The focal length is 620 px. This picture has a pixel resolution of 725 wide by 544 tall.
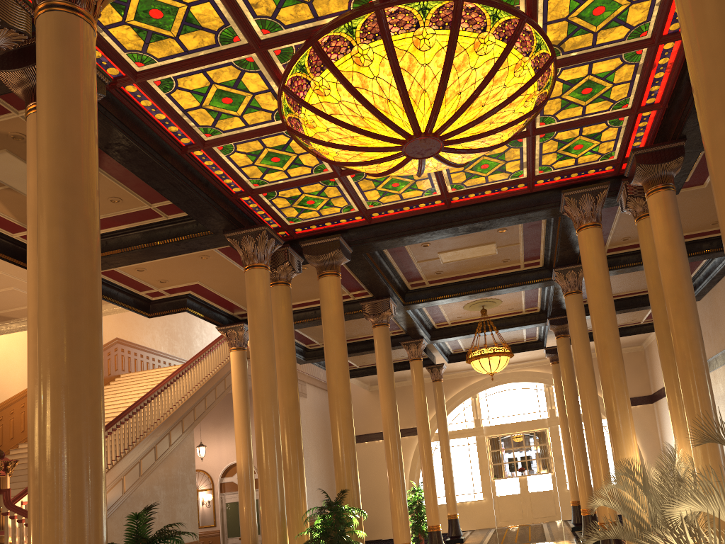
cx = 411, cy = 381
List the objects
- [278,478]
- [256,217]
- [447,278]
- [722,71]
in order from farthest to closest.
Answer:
[447,278]
[256,217]
[278,478]
[722,71]

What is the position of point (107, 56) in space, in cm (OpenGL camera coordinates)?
(-276, 292, -552)

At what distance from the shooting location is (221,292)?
1217cm

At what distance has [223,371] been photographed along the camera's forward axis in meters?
16.9

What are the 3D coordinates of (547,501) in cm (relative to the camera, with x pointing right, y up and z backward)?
(537, -466, -2387)

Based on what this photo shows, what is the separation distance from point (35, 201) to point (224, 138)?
8.91ft

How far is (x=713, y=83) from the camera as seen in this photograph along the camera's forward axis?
3149mm

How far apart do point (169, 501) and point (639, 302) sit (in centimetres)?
1252

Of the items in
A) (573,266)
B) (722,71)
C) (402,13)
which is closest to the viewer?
(722,71)

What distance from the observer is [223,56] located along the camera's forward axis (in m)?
5.71

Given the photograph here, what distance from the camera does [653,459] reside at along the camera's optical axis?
23.5 m

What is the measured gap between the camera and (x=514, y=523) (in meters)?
24.0

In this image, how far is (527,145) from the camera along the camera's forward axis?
7957 millimetres

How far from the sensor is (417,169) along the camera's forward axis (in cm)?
731

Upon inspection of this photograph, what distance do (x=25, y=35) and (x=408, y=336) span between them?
13.0 meters

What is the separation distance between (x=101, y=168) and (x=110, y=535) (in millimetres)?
7184

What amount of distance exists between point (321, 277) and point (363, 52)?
13.9 ft

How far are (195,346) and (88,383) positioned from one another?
2055 centimetres

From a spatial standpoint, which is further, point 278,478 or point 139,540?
point 278,478

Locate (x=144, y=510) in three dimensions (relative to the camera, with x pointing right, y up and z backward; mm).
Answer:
(-1921, -934, -4473)

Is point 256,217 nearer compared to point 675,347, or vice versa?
point 675,347

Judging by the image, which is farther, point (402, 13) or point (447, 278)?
point (447, 278)

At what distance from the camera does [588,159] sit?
8.54 metres
